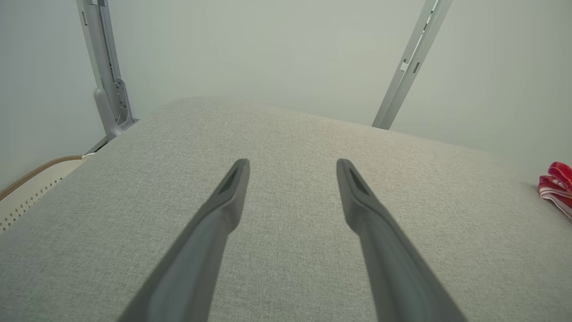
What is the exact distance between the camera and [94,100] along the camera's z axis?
2.196ft

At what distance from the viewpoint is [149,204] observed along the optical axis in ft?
0.783

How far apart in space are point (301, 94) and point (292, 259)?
0.657m

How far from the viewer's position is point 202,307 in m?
0.061

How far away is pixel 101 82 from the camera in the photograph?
68.6 centimetres

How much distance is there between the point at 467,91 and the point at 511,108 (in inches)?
7.79

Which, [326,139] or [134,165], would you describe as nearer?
[134,165]

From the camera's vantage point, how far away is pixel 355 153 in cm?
38.6

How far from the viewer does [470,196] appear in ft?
1.124

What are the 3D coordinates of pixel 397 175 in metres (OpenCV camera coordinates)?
(0.181, 0.036, 0.352)

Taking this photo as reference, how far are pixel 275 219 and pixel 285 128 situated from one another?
21.3 centimetres

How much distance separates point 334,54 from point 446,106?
0.456 m

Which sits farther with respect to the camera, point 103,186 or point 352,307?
point 103,186

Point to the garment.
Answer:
[556, 185]

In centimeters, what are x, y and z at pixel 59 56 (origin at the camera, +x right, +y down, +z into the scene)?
(-57.1, -24.6, 51.4)

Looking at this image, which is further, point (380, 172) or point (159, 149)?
point (380, 172)

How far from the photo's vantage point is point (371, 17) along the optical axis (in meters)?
0.648

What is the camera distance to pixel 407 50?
0.689 metres
